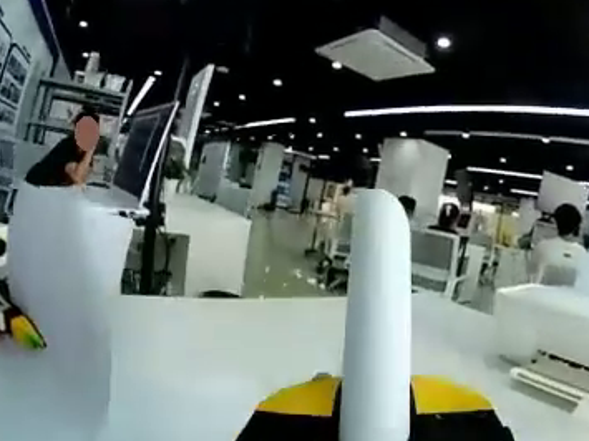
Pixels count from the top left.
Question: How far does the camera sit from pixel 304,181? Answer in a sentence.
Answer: Pixel 304,181 is at a depth of 5.47 m.

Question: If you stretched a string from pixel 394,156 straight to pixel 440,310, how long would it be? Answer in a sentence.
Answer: A straight line from pixel 394,156 to pixel 440,310 would be 5.43 m long.

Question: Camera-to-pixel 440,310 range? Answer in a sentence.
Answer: From the viewpoint of this photo, pixel 440,310 is 0.88 m away.

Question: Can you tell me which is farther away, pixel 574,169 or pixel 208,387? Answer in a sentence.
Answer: For pixel 574,169 versus pixel 208,387, the deeper object is pixel 574,169.

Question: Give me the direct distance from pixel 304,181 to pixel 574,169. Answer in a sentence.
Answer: Measured in 3D, the distance from pixel 304,181 to pixel 574,169 is 4.63 m.

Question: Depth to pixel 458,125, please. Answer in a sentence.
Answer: In camera coordinates, pixel 458,125 has a depth of 4.89 m.

